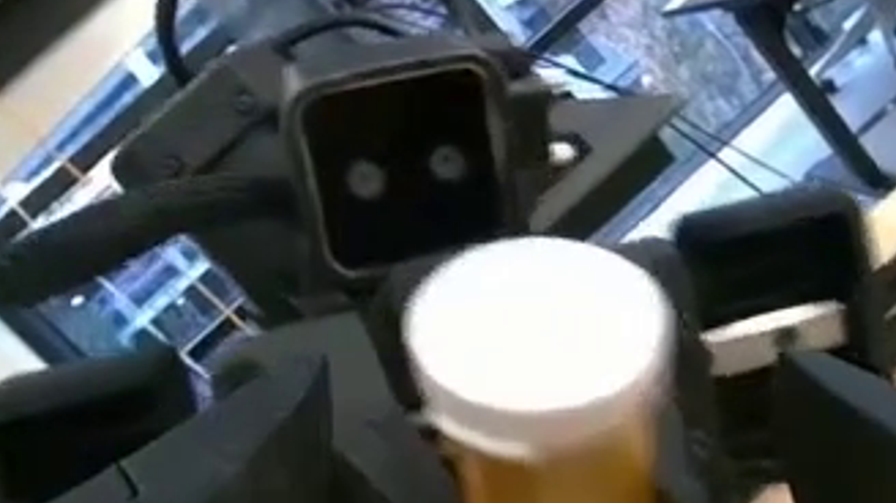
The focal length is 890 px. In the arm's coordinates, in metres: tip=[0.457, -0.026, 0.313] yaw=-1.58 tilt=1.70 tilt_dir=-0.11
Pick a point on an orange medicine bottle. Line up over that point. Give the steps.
Orange medicine bottle: at (539, 318)
Going straight down, the gripper lands at: (567, 383)
Gap right in the image ≈ 0.004 m
Gap up in the image ≈ -0.010 m, after correcting for the viewing angle (in raw pixels, the point is above the landing spot)
Image right, in the arm's axes = (cos(yaw), sin(yaw)) = (cos(-1.58), sin(-1.58)) = (-0.009, -1.000)
Image up, in the arm's axes = (-sin(yaw), cos(yaw)) = (1.000, -0.009)
Move = gap right × image right + gap up × image up = 0.004 × (-0.009, -1.000) + (-0.010) × (1.000, -0.009) = (-0.010, -0.004) m
Target = tip + move = (0.457, -0.026) + (-0.010, -0.004) = (0.447, -0.030) m
Length of the move = √((-0.010)² + (-0.004)²) = 0.011 m
Already lined up (within 0.02 m)? 0.011 < 0.02, so yes
